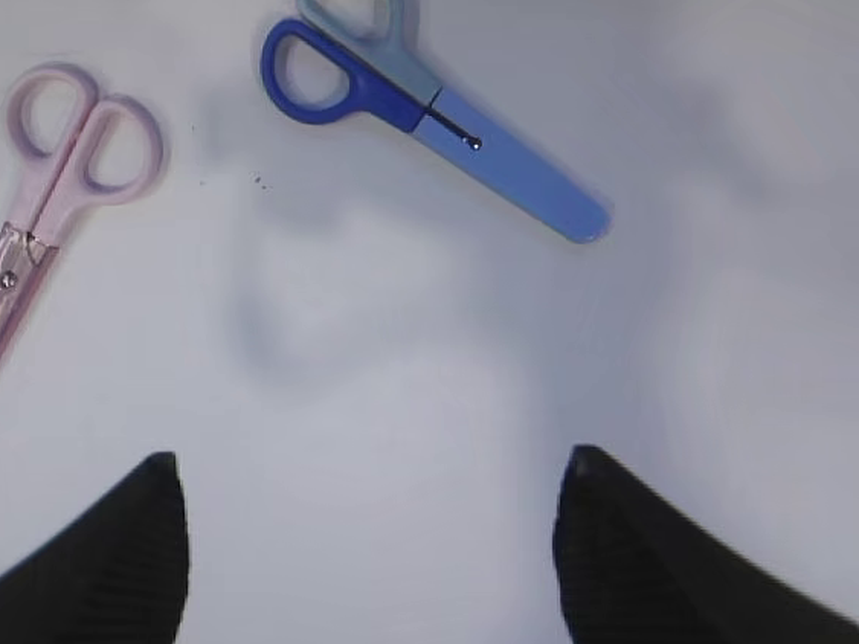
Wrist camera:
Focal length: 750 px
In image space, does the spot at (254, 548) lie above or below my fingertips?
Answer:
In the photo, the spot at (254, 548) is below the fingertips.
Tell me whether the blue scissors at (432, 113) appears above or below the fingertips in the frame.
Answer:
The blue scissors at (432, 113) appears above the fingertips in the frame.
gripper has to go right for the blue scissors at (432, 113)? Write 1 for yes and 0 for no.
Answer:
1
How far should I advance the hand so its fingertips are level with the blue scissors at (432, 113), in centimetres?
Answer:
14.0 cm ahead.
